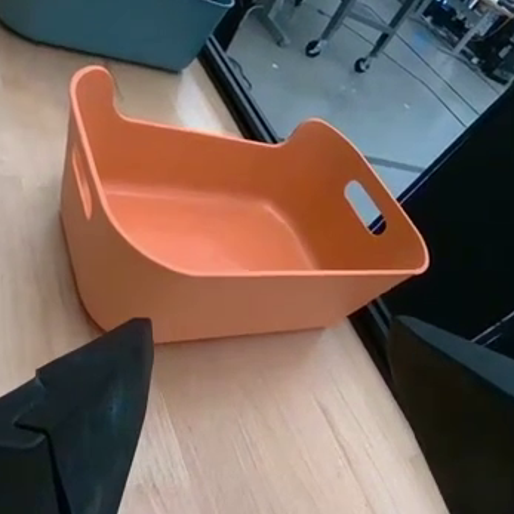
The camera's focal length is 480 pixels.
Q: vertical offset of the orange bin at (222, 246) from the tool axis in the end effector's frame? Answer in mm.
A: 54 mm down.
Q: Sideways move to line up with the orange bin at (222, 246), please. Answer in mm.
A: 15 mm to the left.
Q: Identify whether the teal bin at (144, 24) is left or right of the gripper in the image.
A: Left.
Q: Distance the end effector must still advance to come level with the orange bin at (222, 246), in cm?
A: 21.0 cm.
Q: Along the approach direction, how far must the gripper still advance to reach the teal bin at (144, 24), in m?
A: 0.350 m.
